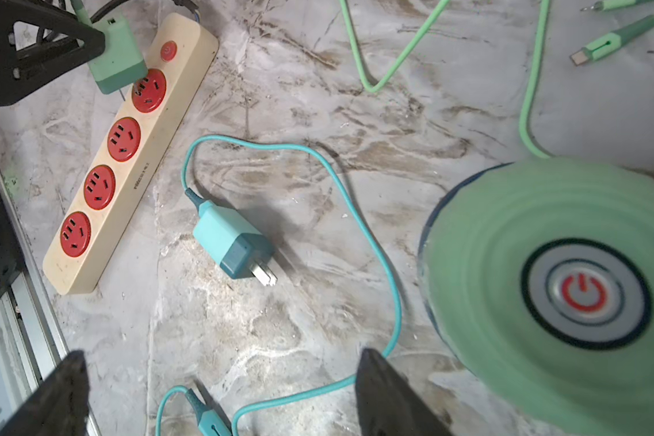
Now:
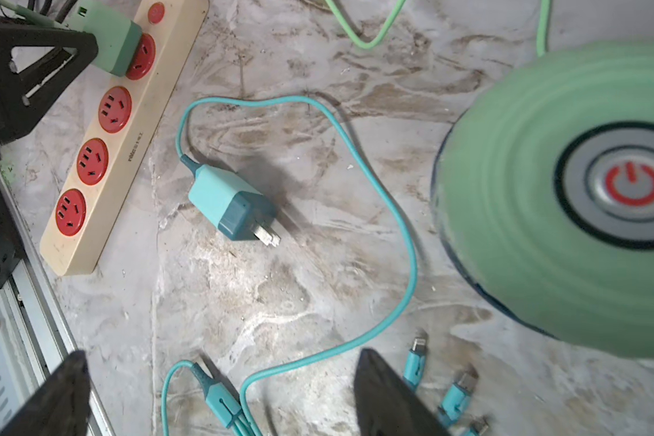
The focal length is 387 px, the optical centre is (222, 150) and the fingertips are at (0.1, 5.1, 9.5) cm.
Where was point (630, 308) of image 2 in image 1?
[574, 396]
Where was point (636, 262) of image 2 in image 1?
[578, 358]
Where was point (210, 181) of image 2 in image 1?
[214, 220]
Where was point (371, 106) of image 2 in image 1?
[366, 161]
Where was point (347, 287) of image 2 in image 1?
[336, 328]
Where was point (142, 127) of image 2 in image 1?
[149, 157]
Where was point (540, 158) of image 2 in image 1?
[512, 256]
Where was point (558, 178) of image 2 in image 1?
[525, 276]
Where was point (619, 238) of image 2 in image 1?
[567, 336]
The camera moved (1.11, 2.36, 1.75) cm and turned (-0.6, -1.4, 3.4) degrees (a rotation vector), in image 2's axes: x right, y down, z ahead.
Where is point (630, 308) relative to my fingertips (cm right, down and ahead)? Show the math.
Same point in image 1: (574, 396)
Lens distortion: small, but non-square pixels can throw off triangulation
Depth by eye ≈ 9.0 cm
Right of the camera ≈ 9.5 cm
Down from the camera ≈ 3.4 cm
From the fingertips = (right, down, depth) - fingertips = (9.5, 3.4, 9.0) - (0.1, 5.1, 9.5) = (9.4, -1.7, -0.5) cm
Between the fingers? no
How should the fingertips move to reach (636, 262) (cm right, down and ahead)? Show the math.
Same point in image 1: (578, 358)
Lens distortion: small, but non-square pixels can throw off triangulation
Depth by eye ≈ 9.0 cm
Right of the camera = (x - centre x) · depth / focal length = (636 - 222) · 9.0 / 387 = 9.6 cm
Down from the camera = (y - centre y) · depth / focal length = (262 - 150) · 9.0 / 387 = 2.6 cm
From the fingertips = (right, down, depth) - fingertips = (9.6, 2.6, 9.0) - (0.1, 5.1, 9.5) = (9.5, -2.5, -0.5) cm
Between the fingers? no
